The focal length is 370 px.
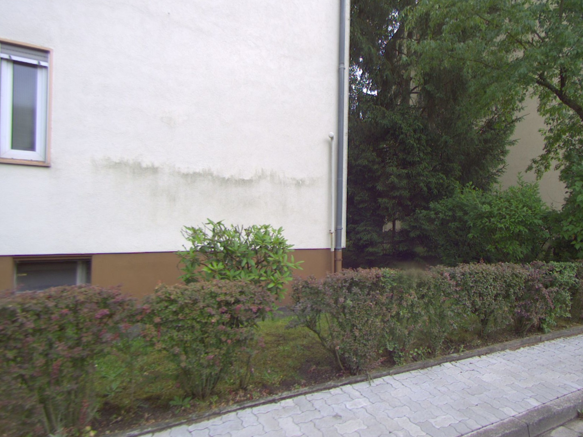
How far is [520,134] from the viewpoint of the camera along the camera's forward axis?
16.3 metres

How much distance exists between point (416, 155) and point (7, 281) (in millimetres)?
8873

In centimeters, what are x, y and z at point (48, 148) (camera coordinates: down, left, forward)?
(-82, 297, 476)

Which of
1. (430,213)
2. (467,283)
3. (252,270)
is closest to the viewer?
(252,270)

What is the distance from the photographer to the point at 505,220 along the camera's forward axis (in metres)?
5.61

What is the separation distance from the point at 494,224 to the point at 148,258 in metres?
5.28

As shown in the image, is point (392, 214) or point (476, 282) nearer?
point (476, 282)

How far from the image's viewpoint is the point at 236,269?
11.8ft

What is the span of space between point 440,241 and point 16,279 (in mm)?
7584

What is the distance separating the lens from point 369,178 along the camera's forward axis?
443 inches

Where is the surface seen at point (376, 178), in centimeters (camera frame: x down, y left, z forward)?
(-109, -241, 1044)

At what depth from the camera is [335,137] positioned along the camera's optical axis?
654cm

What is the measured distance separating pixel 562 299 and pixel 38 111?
7.12 meters

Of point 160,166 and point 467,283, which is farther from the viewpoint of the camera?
point 160,166

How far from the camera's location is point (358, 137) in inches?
417

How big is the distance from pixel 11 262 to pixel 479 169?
11021mm

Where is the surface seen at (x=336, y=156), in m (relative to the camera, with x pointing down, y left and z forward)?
(-1.05, -0.80, 6.49)

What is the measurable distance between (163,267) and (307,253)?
232 centimetres

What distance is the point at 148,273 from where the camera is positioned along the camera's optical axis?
5275 mm

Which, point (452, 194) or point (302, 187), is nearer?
point (302, 187)

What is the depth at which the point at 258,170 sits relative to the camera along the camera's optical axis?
600cm

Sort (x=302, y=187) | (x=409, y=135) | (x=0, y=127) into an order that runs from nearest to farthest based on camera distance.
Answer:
(x=0, y=127) → (x=302, y=187) → (x=409, y=135)

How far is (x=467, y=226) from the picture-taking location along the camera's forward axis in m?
6.58
